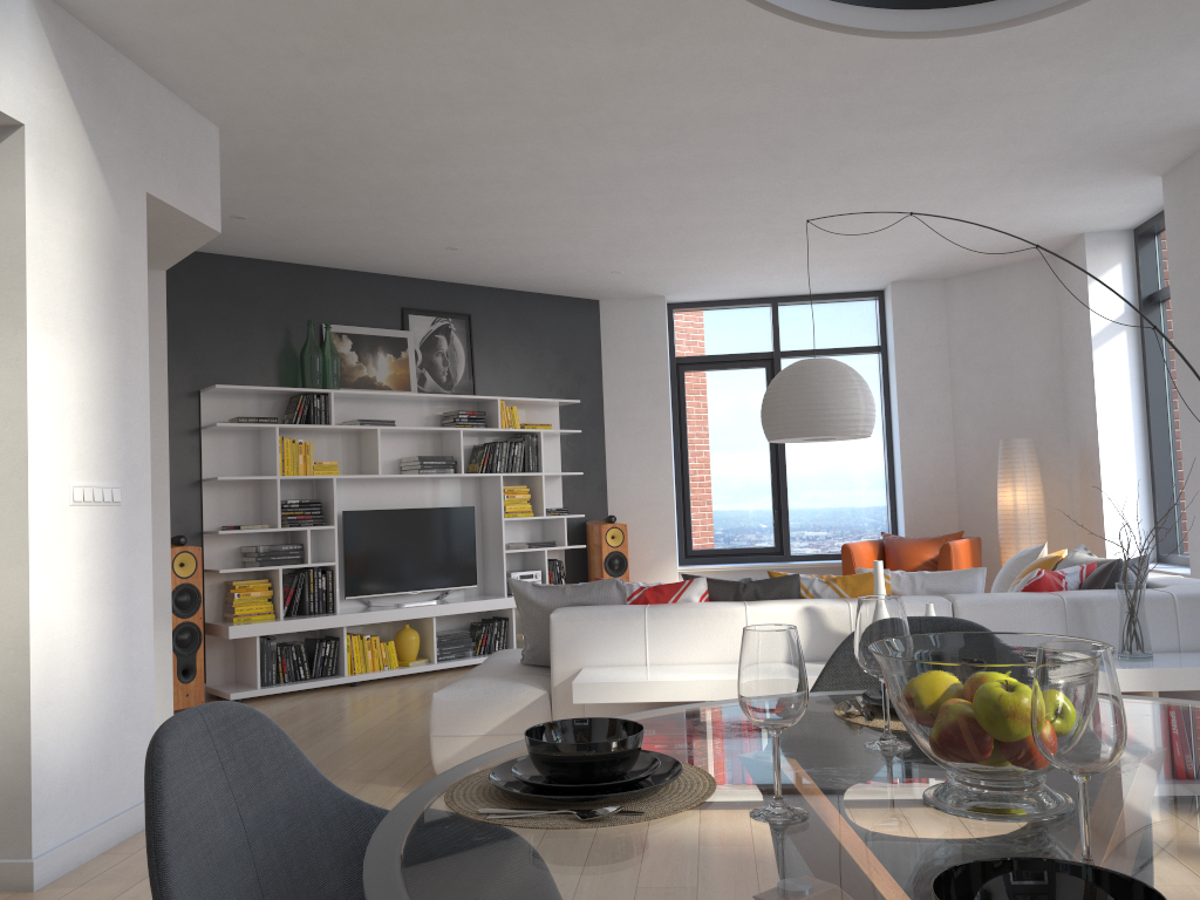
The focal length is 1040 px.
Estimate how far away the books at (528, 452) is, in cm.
843.8
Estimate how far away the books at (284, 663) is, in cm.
694.0
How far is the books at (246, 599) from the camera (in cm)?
696.2
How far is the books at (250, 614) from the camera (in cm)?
694.2
